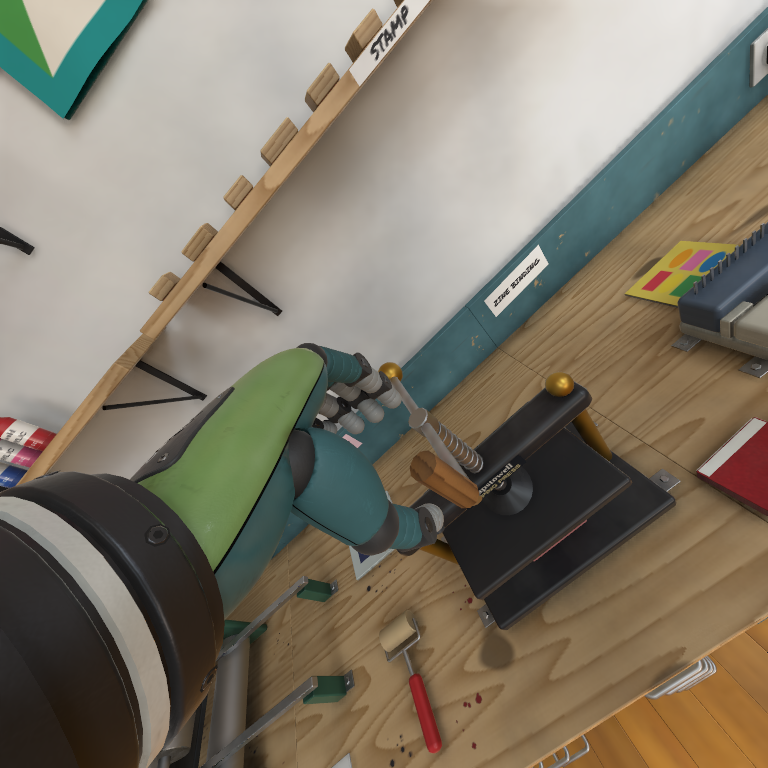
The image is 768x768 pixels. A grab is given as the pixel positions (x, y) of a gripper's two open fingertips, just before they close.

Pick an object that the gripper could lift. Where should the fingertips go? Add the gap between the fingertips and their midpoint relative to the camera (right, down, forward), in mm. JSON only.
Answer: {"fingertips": [[404, 686], [429, 664]], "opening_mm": 61, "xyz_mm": [56, 501, 523]}

